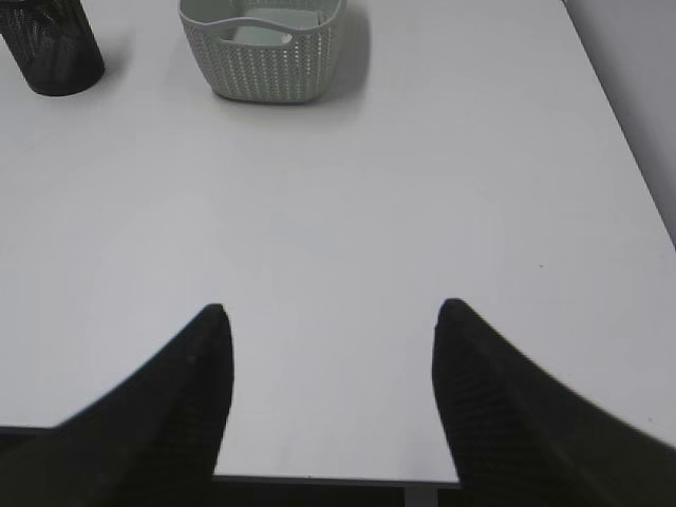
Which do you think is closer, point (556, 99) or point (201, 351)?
point (201, 351)

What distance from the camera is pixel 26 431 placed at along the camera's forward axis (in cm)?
32.2

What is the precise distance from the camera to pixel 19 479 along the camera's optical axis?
0.060 meters

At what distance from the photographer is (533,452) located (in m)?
0.068

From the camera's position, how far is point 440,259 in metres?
0.402

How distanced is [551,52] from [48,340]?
553 mm

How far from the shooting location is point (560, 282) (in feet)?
1.280

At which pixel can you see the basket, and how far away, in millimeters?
(264,62), 470 millimeters

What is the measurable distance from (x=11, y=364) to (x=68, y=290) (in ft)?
0.198

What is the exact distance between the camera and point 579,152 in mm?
477

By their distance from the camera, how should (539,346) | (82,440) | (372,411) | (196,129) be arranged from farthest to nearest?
(196,129), (539,346), (372,411), (82,440)

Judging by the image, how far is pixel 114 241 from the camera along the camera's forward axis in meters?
0.409

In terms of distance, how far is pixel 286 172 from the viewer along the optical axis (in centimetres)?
45.8

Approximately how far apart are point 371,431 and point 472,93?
0.355 meters

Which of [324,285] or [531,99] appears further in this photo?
[531,99]

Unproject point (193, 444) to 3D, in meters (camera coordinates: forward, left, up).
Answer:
(0.093, 0.026, -0.037)

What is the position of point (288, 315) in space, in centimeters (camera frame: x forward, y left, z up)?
(37.0, 3.7, -5.8)

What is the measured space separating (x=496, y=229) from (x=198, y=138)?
0.280 m
